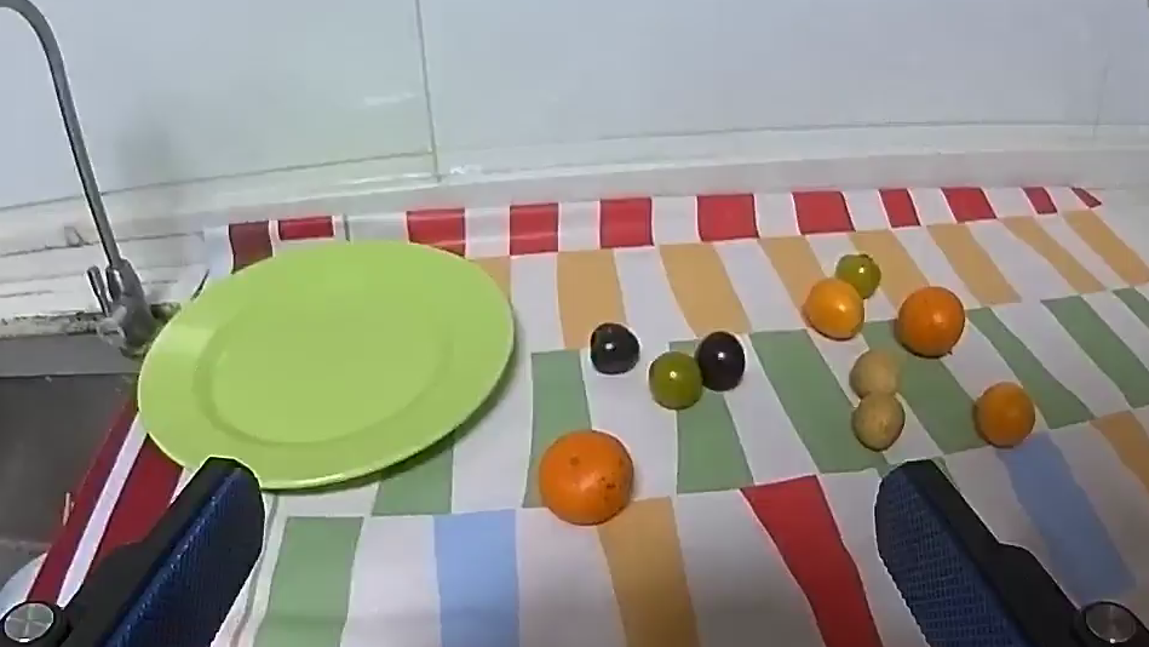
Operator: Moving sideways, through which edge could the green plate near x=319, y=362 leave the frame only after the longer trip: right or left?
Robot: Right
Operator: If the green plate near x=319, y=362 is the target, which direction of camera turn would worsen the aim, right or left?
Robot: Right
